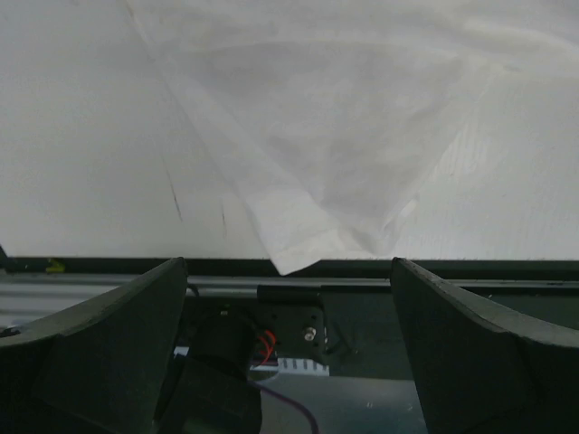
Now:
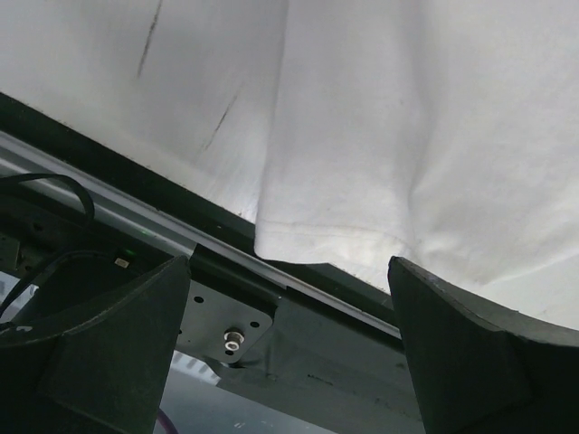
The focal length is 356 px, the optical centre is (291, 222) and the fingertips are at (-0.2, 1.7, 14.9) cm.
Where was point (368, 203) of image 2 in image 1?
[316, 216]
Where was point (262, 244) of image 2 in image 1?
[278, 267]
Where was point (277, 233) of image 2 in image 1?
[281, 257]
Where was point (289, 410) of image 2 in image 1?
[393, 376]
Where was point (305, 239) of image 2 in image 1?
[297, 252]
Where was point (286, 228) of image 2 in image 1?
[283, 252]
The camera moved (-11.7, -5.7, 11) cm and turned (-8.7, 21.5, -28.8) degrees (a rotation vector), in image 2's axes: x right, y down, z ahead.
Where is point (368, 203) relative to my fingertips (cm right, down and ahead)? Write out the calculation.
In image 1: (316, 216)
Lens distortion: small
With the camera's turn undone = (316, 216) rotated by (8.7, -21.5, 28.8) degrees = (198, 141)
Shift in x = 198 - 368 = -170 px
Pixels from centre = 198 - 291 = -93 px
Depth = (focal length * move right - pixels from centre * move ahead) / shift = (356 * (-11.7) - (-93) * 11) / (-170) = (-4165.2 - (-1023)) / (-170) = -3142.2 / (-170) = 18.5 cm
Right of the camera = (x - centre x) * depth / focal length = (368 - 291) * 18.5 / 356 = 4.0 cm
Down from the camera = (y - centre y) * depth / focal length = (203 - 222) * 18.5 / 356 = -1.0 cm
From the fingertips = (right, down, depth) - fingertips = (4.0, -1.0, 18.5) - (-0.2, 1.7, 14.9) = (4.2, -2.7, 3.6) cm
Between the fingers? no
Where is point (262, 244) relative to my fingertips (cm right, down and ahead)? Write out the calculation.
In image 1: (278, 267)
Lens distortion: small
With the camera's turn undone = (278, 267) rotated by (8.7, -21.5, 28.8) degrees = (133, 168)
Shift in x = 133 - 262 = -129 px
Pixels from centre = 133 - 291 = -158 px
Depth = (focal length * move right - pixels from centre * move ahead) / shift = (356 * (-11.7) - (-158) * 11) / (-129) = (-4165.2 - (-1738)) / (-129) = -2427.2 / (-129) = 18.8 cm
Right of the camera = (x - centre x) * depth / focal length = (262 - 291) * 18.8 / 356 = -1.5 cm
Down from the camera = (y - centre y) * depth / focal length = (244 - 222) * 18.8 / 356 = 1.2 cm
From the fingertips = (right, down, depth) - fingertips = (-1.5, 1.2, 18.8) - (-0.2, 1.7, 14.9) = (-1.3, -0.5, 3.9) cm
Between the fingers? no
